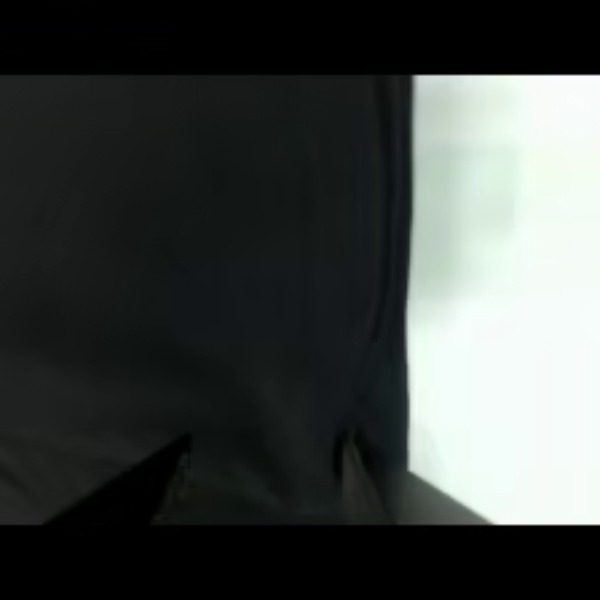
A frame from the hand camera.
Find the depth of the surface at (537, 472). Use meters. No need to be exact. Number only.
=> 0.19
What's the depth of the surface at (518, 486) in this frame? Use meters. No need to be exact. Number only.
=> 0.19
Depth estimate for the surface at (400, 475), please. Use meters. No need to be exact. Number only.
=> 0.16
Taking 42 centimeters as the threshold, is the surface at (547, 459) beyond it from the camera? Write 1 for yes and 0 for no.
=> 0
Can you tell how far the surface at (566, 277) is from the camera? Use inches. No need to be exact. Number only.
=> 6
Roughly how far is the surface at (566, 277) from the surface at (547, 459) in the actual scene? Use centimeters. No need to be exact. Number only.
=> 6
